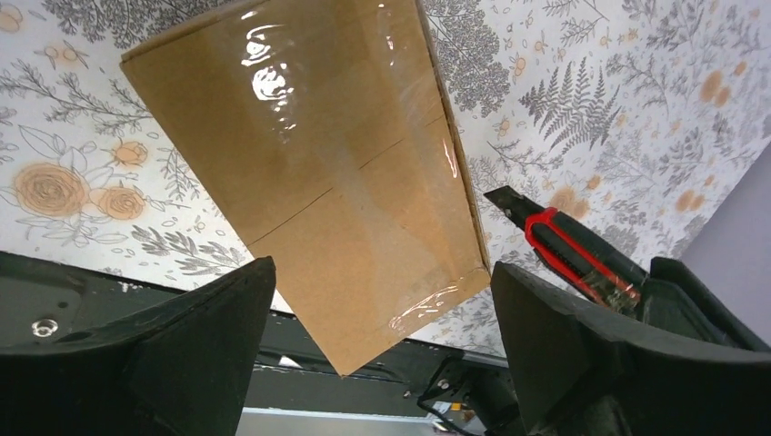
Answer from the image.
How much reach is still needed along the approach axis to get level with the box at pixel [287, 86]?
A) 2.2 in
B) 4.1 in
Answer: A
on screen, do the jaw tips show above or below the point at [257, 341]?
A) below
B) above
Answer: B
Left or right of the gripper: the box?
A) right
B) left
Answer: B
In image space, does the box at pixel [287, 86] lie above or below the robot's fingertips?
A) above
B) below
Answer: A
